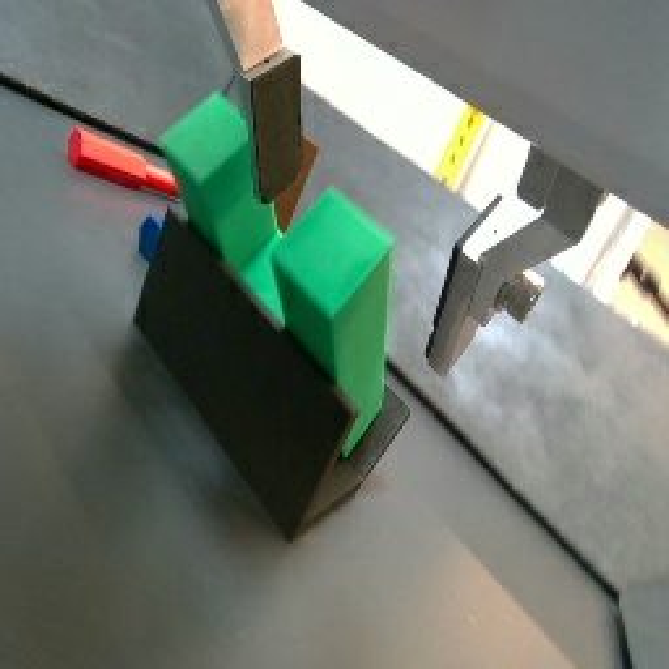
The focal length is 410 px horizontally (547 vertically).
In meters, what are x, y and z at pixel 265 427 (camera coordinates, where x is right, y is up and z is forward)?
(-0.025, -0.027, 0.165)

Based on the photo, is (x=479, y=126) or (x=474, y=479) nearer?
(x=474, y=479)

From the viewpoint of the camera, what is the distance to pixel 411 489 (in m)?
0.246

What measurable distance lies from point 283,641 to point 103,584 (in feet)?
0.179

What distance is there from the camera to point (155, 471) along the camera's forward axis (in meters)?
0.147

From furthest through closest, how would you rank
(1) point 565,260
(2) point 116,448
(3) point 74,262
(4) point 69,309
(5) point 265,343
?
(1) point 565,260, (3) point 74,262, (4) point 69,309, (5) point 265,343, (2) point 116,448

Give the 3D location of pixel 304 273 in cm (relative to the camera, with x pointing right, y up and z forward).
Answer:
(-0.7, 1.6, 13.4)

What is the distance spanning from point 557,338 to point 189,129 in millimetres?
364

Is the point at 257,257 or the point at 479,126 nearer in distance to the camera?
the point at 257,257

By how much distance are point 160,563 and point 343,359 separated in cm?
7.6

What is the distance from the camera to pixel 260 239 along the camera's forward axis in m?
0.195

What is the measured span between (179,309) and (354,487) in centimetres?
10.5

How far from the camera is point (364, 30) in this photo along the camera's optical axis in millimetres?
78

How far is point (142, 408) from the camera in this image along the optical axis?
16.6 centimetres

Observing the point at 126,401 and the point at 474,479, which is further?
the point at 474,479

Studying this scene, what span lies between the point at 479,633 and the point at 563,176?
0.535 feet

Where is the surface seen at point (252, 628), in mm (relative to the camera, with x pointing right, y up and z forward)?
(-23, -67, 125)

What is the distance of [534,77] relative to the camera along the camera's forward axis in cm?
6.1

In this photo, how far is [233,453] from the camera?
0.570 feet

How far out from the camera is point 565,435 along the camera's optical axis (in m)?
0.349

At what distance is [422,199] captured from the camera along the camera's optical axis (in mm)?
478

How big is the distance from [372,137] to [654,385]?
367 mm

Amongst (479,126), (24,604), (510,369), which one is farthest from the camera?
(479,126)
